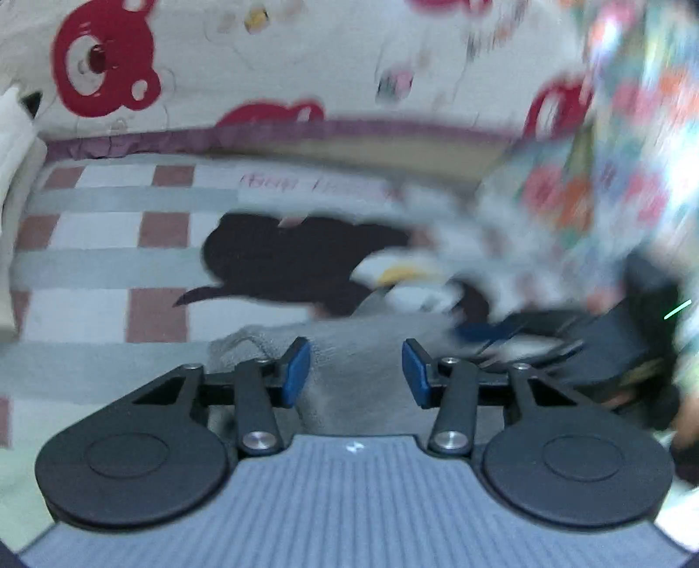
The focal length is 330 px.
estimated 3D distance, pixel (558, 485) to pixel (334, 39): 22.7 in
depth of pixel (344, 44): 17.4 in
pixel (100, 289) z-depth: 10.1 in
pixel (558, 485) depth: 1.7 in
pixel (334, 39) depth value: 17.0 in
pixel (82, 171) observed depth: 13.2 in
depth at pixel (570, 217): 29.2 in
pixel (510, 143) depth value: 26.4 in
